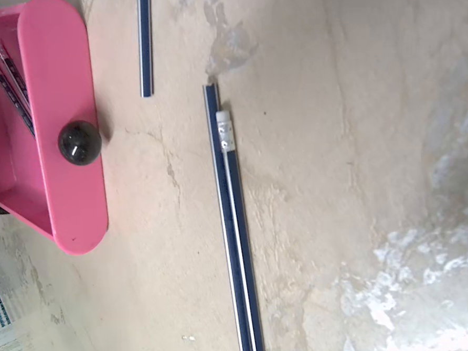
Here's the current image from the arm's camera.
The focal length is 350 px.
width of the shiny black ball knob at (80, 140)? -> It measures about 3.0 centimetres.
